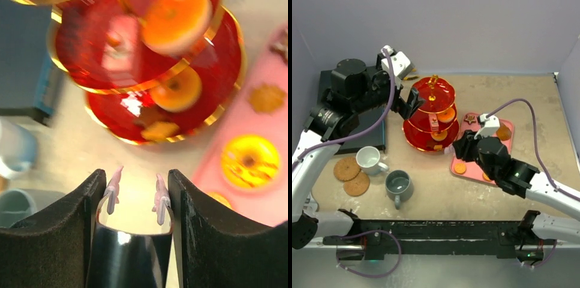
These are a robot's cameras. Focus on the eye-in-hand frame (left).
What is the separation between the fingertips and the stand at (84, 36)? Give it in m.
0.223

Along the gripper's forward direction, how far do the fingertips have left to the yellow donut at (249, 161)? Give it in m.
0.093

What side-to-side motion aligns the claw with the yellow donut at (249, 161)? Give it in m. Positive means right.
0.128

